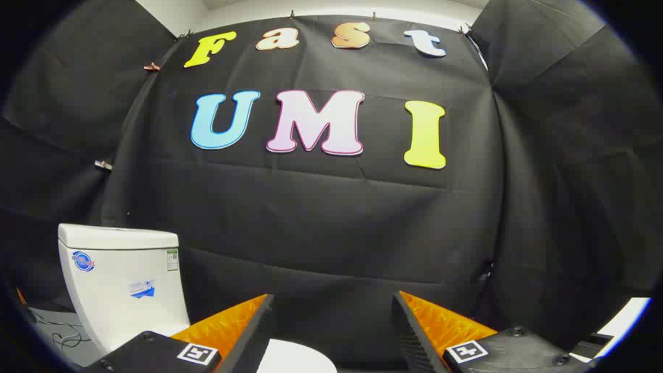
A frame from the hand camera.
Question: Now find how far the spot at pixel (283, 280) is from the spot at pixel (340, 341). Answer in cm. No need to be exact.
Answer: 33 centimetres

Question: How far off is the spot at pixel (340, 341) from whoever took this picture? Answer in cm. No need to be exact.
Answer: 68 centimetres

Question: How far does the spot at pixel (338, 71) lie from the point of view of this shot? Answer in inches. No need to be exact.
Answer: 40 inches

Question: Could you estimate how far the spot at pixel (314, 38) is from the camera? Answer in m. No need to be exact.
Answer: 1.11 metres

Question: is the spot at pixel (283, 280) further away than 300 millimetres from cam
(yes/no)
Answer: yes

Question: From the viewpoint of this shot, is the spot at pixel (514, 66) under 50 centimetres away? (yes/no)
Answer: no

